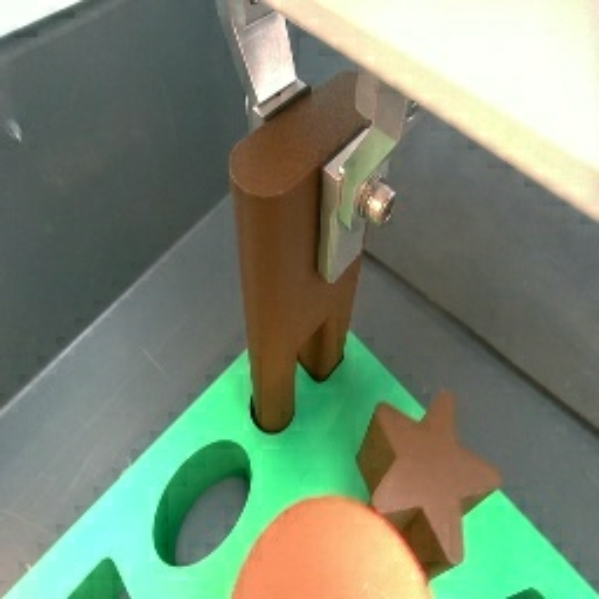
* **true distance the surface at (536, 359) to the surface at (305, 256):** 23 cm
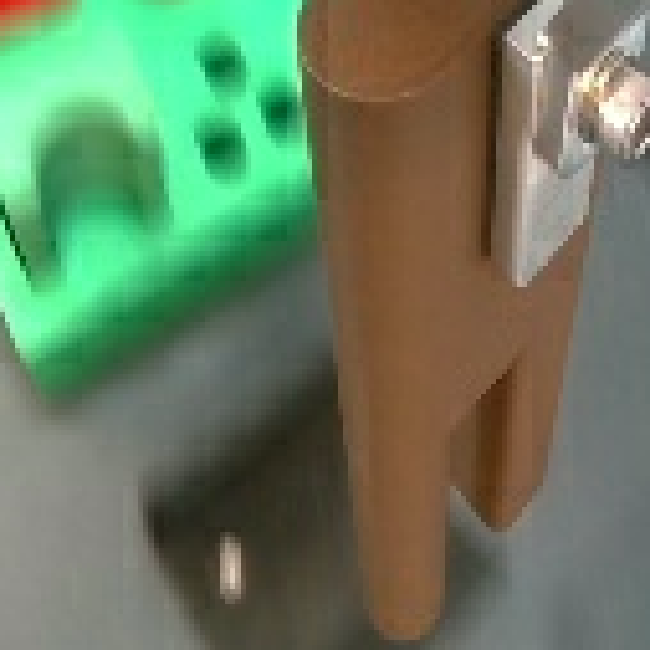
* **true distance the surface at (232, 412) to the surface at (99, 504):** 7 cm
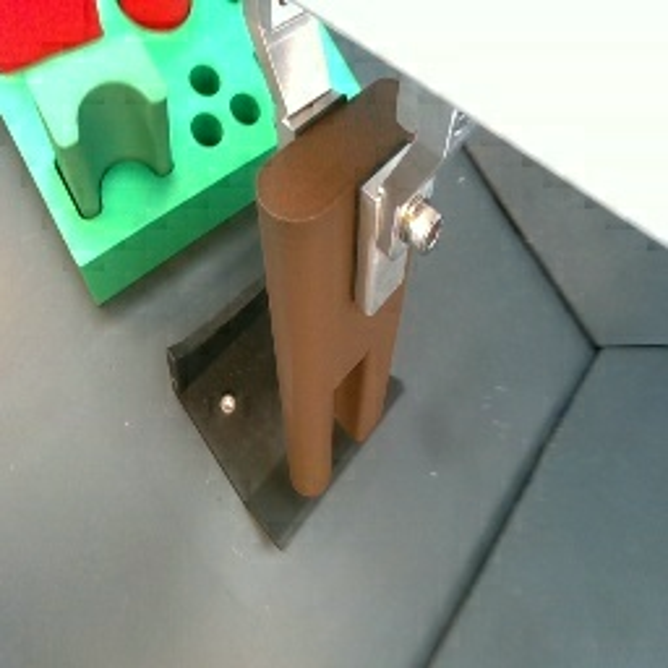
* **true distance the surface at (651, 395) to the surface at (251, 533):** 35 cm
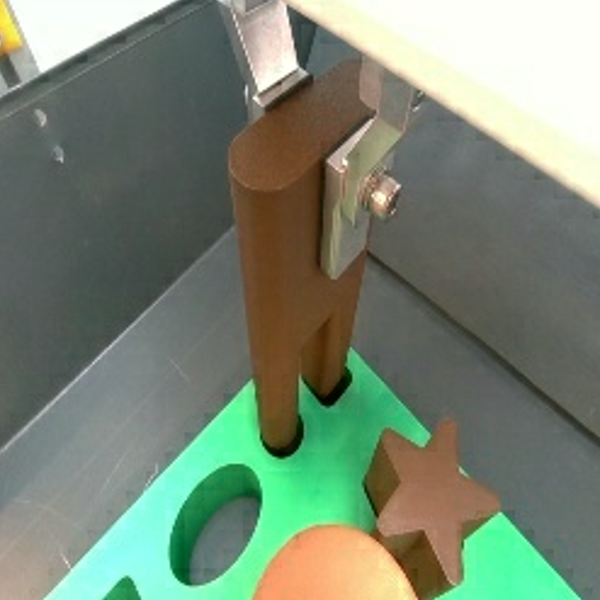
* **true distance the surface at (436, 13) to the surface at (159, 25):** 27 cm
